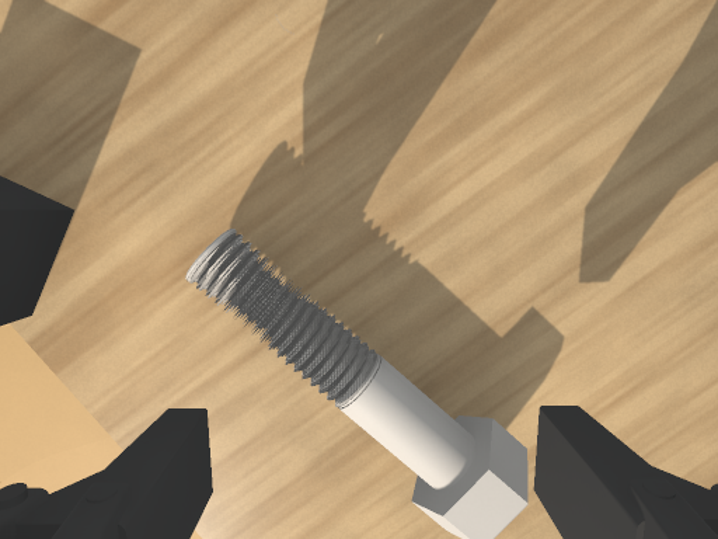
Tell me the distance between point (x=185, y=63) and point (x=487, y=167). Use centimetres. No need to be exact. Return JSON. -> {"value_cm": 10}
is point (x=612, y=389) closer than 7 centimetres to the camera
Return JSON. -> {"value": false}
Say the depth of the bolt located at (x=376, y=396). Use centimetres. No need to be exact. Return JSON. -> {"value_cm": 12}
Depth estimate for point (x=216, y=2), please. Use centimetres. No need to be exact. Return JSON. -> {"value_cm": 13}
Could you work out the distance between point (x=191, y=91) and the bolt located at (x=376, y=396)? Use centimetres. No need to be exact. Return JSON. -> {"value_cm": 10}
